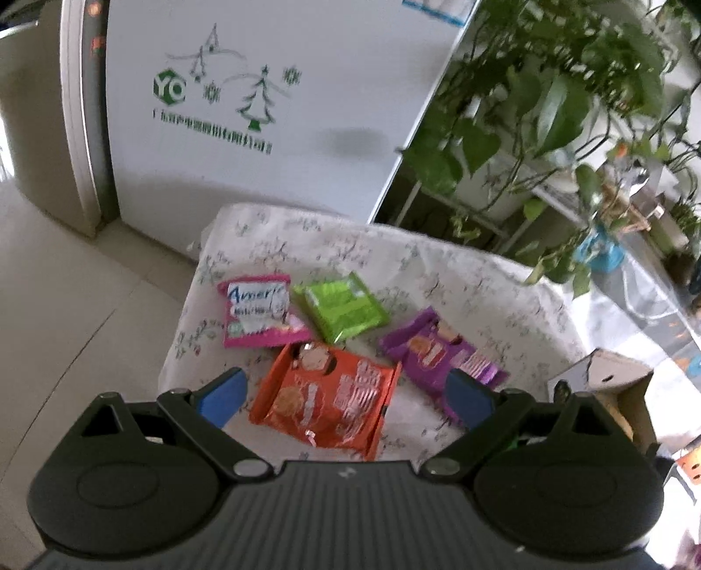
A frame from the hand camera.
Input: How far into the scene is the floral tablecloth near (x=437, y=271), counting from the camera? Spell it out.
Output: four hundred fifteen millimetres
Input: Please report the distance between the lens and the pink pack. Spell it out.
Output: two hundred sixty-nine millimetres
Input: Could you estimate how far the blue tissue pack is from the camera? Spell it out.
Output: can't see any blue tissue pack
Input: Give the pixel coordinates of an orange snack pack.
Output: (x=326, y=401)
